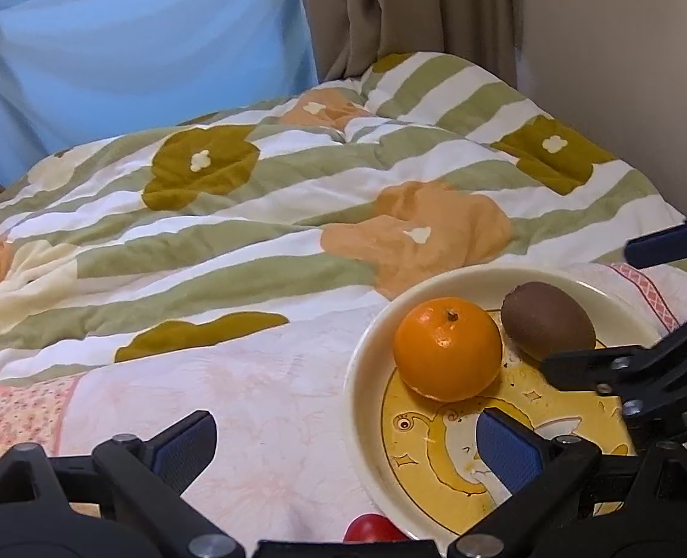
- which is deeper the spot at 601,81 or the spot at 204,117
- the spot at 204,117
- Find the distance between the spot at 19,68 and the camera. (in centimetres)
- 103.8 cm
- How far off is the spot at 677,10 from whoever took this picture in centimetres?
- 59.5 cm
